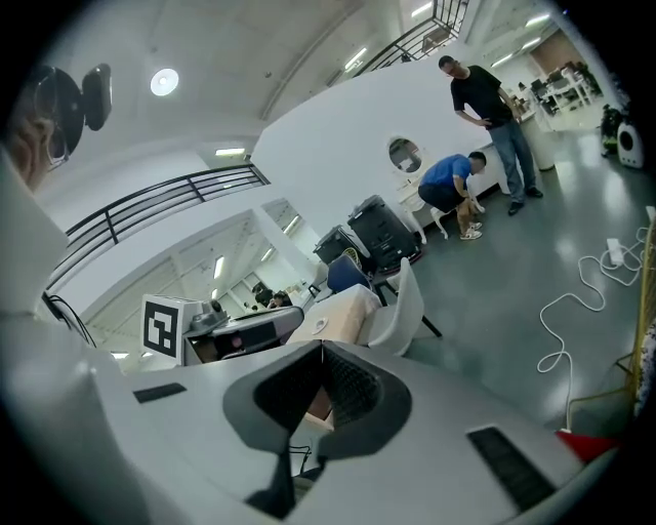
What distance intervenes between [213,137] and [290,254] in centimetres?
383.9

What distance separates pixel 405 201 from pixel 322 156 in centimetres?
165.2

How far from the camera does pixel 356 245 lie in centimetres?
267.8

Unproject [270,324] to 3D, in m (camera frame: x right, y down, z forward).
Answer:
(-0.060, 0.067, 0.165)

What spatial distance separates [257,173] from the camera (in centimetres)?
324.2

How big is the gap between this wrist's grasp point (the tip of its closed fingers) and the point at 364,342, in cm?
90.0

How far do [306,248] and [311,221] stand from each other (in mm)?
3323

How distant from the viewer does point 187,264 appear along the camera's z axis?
2.513 m

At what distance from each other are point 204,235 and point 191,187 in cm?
108.1

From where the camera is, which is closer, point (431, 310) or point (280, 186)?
point (431, 310)

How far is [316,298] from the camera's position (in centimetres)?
238.7

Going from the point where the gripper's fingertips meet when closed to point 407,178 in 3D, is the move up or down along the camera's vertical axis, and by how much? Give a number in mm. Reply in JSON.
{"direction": "up", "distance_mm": 1391}

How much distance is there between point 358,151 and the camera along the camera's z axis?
214.6 cm

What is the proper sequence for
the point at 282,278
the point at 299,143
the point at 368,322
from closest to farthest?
the point at 368,322
the point at 299,143
the point at 282,278

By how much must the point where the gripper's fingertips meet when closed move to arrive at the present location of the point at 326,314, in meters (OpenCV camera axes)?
(0.031, 0.303, 0.993)

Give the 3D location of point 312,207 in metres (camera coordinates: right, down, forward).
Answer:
(-0.228, -1.201, 3.084)

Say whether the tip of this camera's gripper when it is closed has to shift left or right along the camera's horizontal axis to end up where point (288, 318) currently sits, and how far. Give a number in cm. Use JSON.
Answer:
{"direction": "left", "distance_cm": 3.4}

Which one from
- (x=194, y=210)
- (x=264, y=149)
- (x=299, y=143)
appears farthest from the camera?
(x=264, y=149)

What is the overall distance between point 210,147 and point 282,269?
5269mm

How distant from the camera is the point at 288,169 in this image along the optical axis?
2849 millimetres

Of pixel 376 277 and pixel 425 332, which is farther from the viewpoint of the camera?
pixel 376 277

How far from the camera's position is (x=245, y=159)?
323.2cm

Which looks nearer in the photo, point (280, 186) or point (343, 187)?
point (343, 187)

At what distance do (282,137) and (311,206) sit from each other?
154.0 cm

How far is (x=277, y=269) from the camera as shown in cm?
685.3

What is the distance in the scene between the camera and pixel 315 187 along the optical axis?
280.9 centimetres

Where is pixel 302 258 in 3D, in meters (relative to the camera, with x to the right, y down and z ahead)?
(-0.377, -0.125, 2.860)
